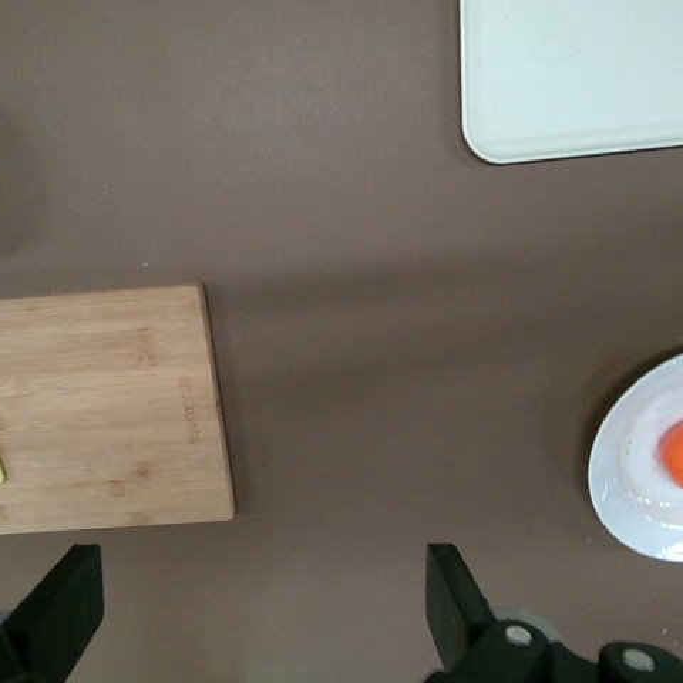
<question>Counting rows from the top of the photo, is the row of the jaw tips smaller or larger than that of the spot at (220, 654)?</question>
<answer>The row number is smaller for the jaw tips.</answer>
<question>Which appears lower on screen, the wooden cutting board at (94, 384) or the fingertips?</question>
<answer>In the image, the fingertips appear lower than the wooden cutting board at (94, 384).</answer>
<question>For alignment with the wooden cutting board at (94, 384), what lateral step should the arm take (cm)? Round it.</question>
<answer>18 centimetres to the left or so.</answer>
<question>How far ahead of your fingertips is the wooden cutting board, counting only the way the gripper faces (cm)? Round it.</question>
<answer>Something like 35 centimetres.</answer>
